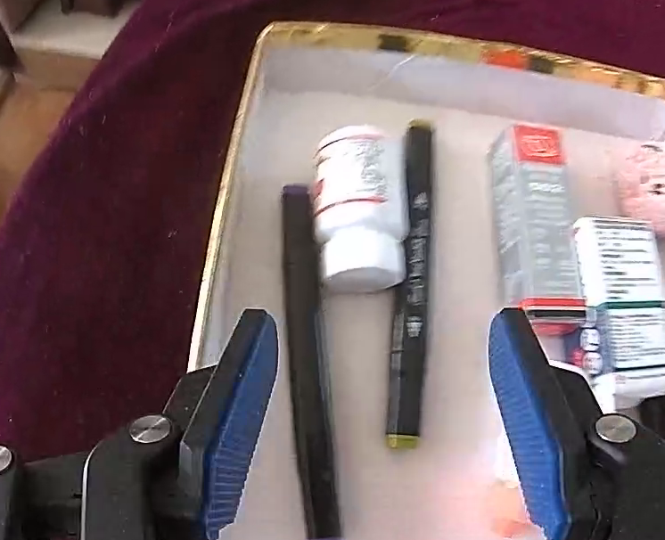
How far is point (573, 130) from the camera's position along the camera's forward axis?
263 mm

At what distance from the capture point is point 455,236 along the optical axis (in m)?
0.23

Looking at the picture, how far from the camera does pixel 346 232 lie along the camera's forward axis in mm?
201

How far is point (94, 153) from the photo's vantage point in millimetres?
228

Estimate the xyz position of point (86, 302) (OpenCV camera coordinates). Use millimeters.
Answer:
(-100, 16, 208)

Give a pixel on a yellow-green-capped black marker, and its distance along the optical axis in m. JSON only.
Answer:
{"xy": [411, 288], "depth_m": 0.211}

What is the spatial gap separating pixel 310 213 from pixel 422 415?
3.61 inches

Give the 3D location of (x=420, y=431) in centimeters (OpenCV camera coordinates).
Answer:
(3.1, 6.1, 19.5)

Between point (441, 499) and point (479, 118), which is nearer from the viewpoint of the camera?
point (441, 499)

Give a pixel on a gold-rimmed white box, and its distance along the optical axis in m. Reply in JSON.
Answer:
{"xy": [233, 190], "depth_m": 0.202}

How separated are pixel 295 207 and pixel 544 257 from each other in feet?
0.34

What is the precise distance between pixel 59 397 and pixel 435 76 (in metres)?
0.22

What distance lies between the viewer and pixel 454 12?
0.29m

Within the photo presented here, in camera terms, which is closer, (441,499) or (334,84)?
(441,499)

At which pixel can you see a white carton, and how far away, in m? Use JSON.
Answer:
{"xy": [629, 297], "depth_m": 0.195}

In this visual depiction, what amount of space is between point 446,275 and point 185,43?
0.17 m

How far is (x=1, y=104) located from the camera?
0.55 meters

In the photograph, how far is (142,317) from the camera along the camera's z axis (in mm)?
210

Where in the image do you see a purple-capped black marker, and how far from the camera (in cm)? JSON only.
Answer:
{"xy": [308, 368], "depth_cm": 19.9}

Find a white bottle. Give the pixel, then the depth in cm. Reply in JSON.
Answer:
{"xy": [357, 208], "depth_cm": 20.1}

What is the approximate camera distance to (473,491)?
0.20 meters

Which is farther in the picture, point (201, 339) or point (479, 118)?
point (479, 118)
